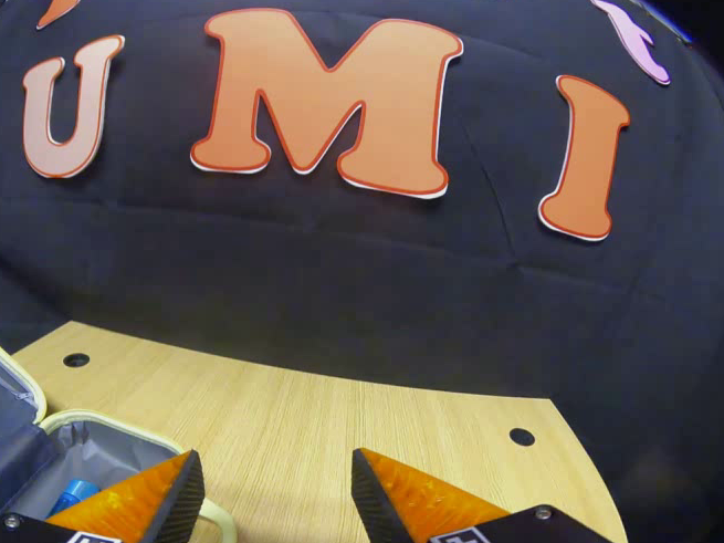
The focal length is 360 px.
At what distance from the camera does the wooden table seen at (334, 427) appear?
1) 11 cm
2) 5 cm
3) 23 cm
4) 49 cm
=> 4
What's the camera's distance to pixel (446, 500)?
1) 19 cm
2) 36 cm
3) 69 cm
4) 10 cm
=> 4
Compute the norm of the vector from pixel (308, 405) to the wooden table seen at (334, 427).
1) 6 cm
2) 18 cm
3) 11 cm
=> 1
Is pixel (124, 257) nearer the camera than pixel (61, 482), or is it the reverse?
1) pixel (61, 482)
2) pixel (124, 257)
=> 1
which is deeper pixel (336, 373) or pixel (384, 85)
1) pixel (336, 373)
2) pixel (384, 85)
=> 1
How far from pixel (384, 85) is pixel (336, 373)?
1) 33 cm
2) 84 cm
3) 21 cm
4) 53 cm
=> 4
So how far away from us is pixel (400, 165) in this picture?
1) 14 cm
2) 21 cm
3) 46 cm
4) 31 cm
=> 3
